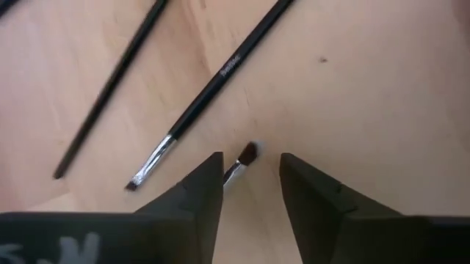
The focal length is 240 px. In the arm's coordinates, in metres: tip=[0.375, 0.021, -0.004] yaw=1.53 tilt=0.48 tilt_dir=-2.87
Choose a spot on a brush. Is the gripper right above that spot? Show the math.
Brush: pixel (242, 163)
Spot straight below the gripper: (256, 172)
Gap right in the picture ~ -0.006 m
Gap up in the picture ~ 0.005 m
Picture right, in the arm's axes = (cos(yaw), sin(yaw)) = (cos(1.53), sin(1.53)) = (0.041, 0.999)
Picture up, in the arm's axes = (-sin(yaw), cos(yaw)) = (-0.999, 0.041)
Move = gap right * picture right + gap up * picture up = -0.006 * (0.041, 0.999) + 0.005 * (-0.999, 0.041) = (-0.005, -0.006) m
Target = tip + move = (0.375, 0.021) + (-0.005, -0.006) = (0.370, 0.015) m
Distance to move = sqrt((-0.005)**2 + (-0.006)**2) = 0.008 m
Lined up (within 0.02 m)? 0.008 < 0.02, so yes
